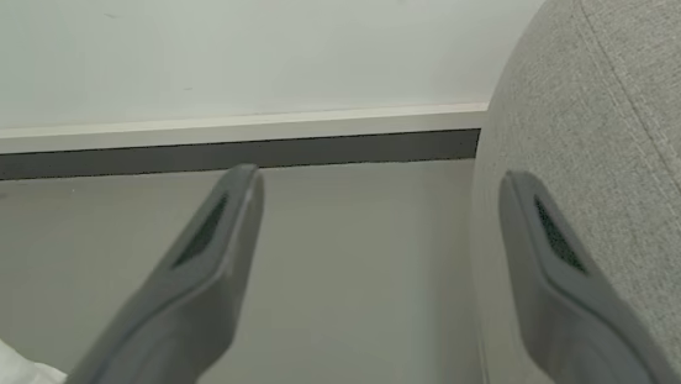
Input: For this image, is the point at (534, 284) less than 4.1 cm away from the camera? True or false?
Output: False
Input: What's the depth to the point at (321, 114) in centimeters?
Output: Approx. 62.5 cm
Input: Quick one: depth of the point at (334, 367) in centimeters?
Output: Approx. 50.1 cm
